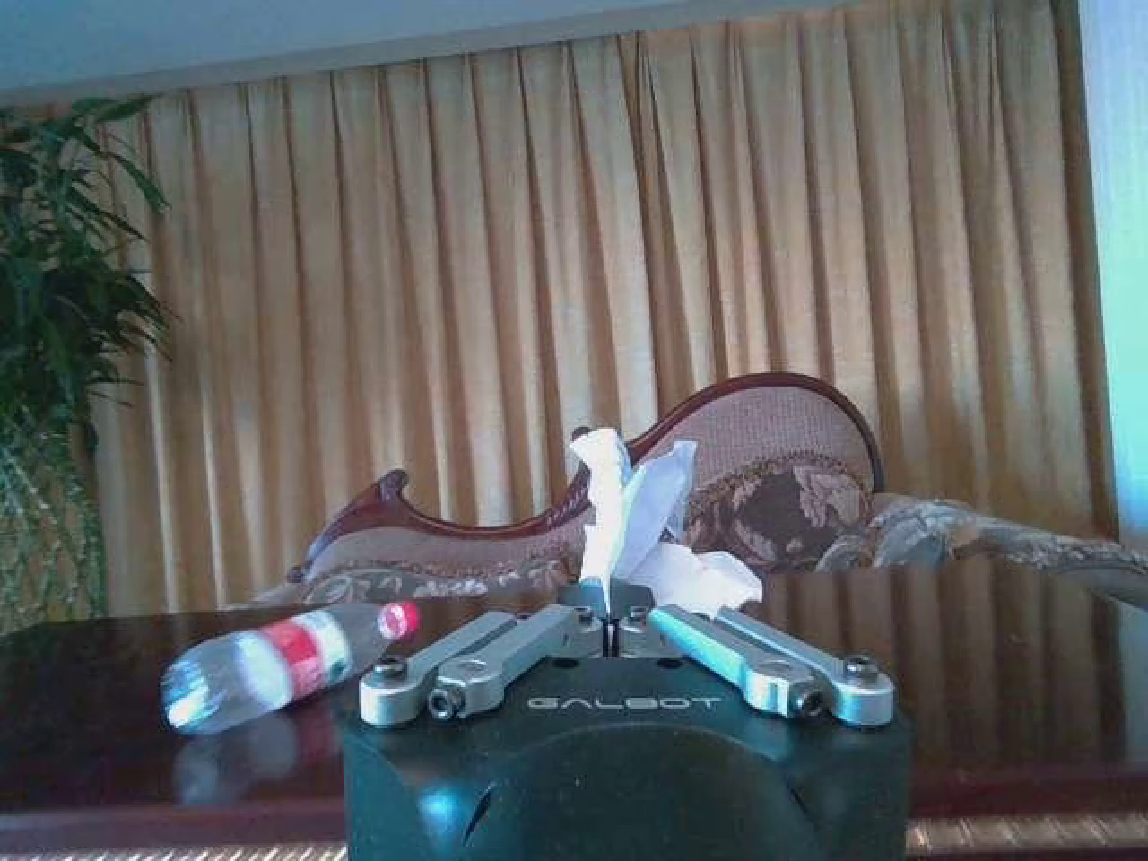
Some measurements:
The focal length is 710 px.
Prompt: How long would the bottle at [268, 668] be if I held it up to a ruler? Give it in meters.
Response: Approximately 0.222 meters.

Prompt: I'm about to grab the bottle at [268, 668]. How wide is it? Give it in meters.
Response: It's about 0.060 meters across.

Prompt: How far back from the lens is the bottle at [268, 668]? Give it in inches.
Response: Roughly 20.1 inches.

